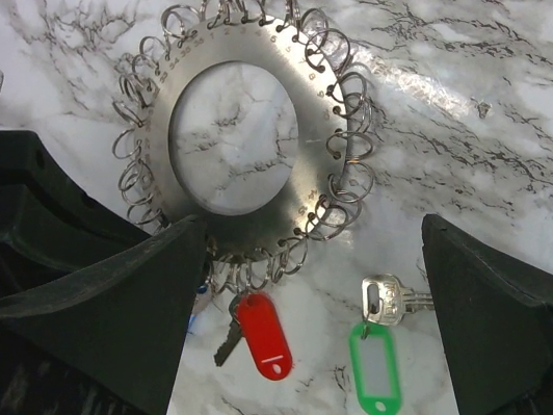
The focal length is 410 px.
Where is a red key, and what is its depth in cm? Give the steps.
Position in the image: (257, 314)
Endpoints: (249, 294), (279, 379)
Size in the image = sqrt((279 - 249)^2 + (379 - 294)^2) = 90 px
Real size: about 4.9 cm
Depth = focal length * real size / size in the image = 410 * 4.9 / 90 = 22.3 cm
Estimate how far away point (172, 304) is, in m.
0.119
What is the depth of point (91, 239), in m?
0.174
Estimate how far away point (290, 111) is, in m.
0.219
